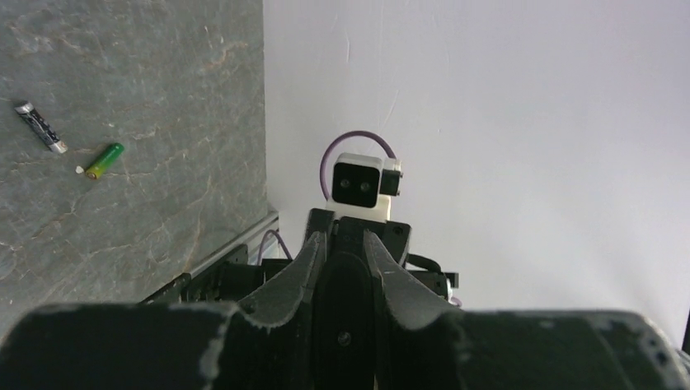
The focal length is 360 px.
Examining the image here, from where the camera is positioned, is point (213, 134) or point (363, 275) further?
point (213, 134)

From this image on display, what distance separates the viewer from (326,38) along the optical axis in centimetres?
75.1

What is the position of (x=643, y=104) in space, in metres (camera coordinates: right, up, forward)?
(0.597, 0.182, 0.695)

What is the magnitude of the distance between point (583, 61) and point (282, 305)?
83.8cm

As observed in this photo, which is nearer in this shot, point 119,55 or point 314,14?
point 119,55

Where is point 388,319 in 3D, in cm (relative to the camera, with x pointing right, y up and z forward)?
(0.9, -2.4, 6.9)

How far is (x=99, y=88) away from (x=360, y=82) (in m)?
0.531

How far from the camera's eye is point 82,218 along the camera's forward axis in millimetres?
308

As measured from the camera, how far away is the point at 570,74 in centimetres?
70.2

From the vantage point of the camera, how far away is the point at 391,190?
321 mm

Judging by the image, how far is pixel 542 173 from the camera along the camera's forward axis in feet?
2.462

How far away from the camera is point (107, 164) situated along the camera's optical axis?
0.321 meters

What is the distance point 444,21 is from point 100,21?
0.613 metres

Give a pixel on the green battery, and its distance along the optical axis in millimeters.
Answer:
(103,160), 317 millimeters

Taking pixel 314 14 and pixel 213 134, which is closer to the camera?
pixel 213 134

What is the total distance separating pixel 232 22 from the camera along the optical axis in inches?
22.77

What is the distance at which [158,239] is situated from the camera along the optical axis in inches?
16.27

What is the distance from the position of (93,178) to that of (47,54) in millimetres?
101

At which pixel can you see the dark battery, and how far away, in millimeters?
(40, 128), 261 millimeters
